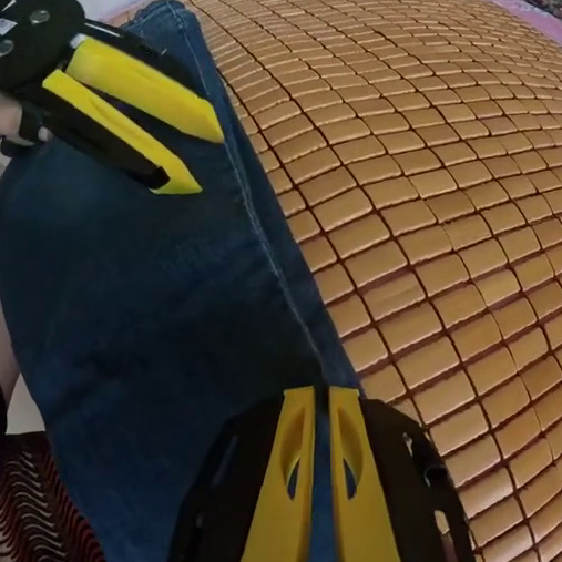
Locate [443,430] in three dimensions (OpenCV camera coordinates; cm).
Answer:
(8.7, 7.5, 13.5)

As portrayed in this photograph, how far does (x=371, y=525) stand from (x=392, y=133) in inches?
9.99

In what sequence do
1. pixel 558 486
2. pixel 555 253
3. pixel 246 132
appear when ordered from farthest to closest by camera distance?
pixel 246 132
pixel 555 253
pixel 558 486

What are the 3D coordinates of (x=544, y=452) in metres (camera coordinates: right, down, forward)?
(0.155, 0.088, 0.118)

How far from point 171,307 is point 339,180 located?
0.440 ft

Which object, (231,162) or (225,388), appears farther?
(231,162)

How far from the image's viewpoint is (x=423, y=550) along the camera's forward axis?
43mm

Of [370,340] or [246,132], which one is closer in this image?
[370,340]

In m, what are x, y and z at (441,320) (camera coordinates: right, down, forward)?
(0.090, 0.018, 0.161)

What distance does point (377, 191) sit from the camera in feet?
0.665

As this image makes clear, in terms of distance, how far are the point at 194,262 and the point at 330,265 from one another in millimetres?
82

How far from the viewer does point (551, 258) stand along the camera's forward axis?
17.1cm

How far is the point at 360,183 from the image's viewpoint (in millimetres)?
207

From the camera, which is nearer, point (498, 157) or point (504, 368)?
point (504, 368)

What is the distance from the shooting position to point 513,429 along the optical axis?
0.419 ft

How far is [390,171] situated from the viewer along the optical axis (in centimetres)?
20.9

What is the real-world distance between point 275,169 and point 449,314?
0.493 ft

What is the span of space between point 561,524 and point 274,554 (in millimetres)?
196

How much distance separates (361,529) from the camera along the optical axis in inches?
2.03

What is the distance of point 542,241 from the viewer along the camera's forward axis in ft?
0.581

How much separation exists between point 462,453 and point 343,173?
0.627 feet

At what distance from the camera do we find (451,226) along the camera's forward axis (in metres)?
0.186

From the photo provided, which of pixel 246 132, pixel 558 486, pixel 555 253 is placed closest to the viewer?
pixel 558 486
